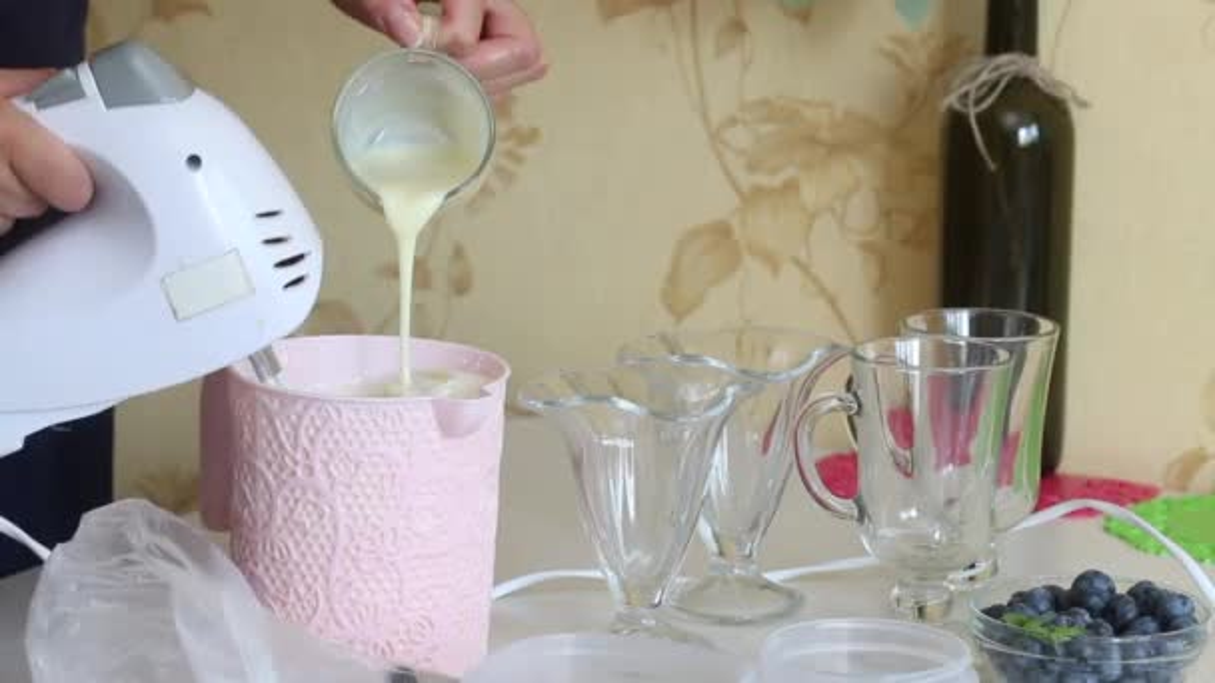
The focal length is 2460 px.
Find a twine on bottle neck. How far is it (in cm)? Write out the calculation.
Position in the image: (994, 84)
Opposite edges: (944, 102), (1062, 80)
Size in the image = √((1062 − 944)² + (102 − 80)²) = 120 px
True size ≈ 7.4 cm
Depth = focal length × true size ÷ size in the image = 2460 × 7.4 ÷ 120 = 151.7 cm
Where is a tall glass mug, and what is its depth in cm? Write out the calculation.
Position in the image: (918, 458)
Opposite edges: (914, 618), (922, 338)
Size in the image = √((922 − 914)² + (618 − 338)²) = 280 px
True size ≈ 14.9 cm
Depth = focal length × true size ÷ size in the image = 2460 × 14.9 ÷ 280 = 130.9 cm
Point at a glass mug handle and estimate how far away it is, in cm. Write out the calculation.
Position in the image: (808, 446)
Opposite edges: (820, 396), (826, 510)
Size in the image = √((826 − 820)² + (510 − 396)²) = 114 px
True size ≈ 6.1 cm
Depth = focal length × true size ÷ size in the image = 2460 × 6.1 ÷ 114 = 131.6 cm
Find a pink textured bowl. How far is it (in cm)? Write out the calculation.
Position in the image: (362, 496)
Opposite edges: (246, 364), (478, 660)
Size in the image = √((478 − 246)² + (660 − 364)²) = 376 px
True size ≈ 17.9 cm
Depth = focal length × true size ÷ size in the image = 2460 × 17.9 ÷ 376 = 117.1 cm
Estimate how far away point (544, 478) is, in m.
1.590
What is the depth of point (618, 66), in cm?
169.5
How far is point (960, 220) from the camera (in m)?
1.568
